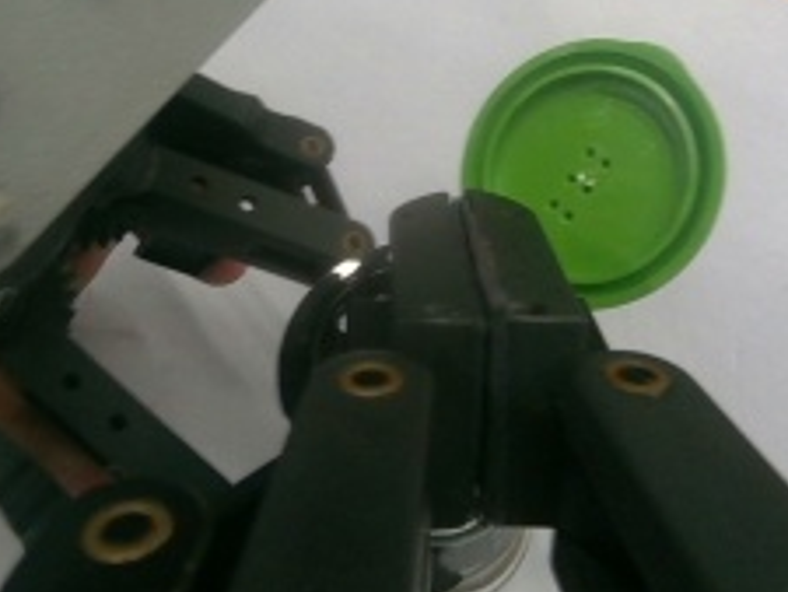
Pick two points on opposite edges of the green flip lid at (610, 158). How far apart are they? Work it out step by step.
Real size ≈ 3.9 cm
Endpoints: (516, 72), (701, 242)
Size in the image = √((701 − 516)² + (242 − 72)²) = 251 px
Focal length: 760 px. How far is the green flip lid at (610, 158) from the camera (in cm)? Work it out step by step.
Distance = focal length × real size ÷ size in the image = 760 × 3.9 ÷ 251 = 11.8 cm
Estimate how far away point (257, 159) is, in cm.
15.6
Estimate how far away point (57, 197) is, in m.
0.066
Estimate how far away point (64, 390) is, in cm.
10.2
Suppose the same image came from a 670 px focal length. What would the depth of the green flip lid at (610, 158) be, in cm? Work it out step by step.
Distance = focal length × real size ÷ size in the image = 670 × 3.9 ÷ 251 = 10.4 cm
